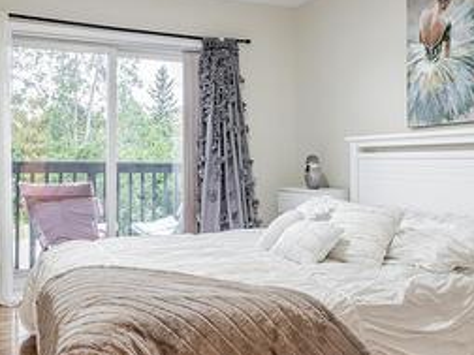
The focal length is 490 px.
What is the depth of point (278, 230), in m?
2.859
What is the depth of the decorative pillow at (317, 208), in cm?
300.0
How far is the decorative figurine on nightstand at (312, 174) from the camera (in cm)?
414.5
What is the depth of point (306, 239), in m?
2.525
